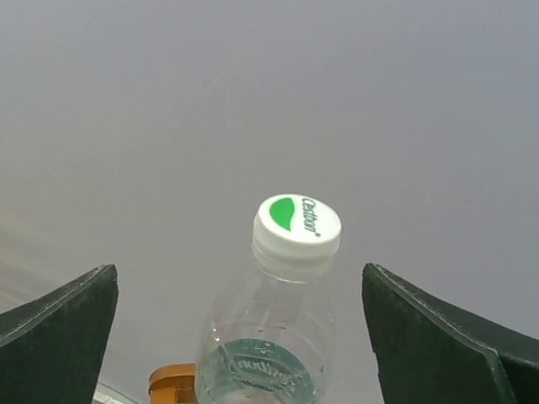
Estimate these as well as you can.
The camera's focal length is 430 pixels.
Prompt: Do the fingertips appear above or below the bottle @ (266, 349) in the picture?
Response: Above

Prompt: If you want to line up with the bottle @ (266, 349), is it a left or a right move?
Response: Right

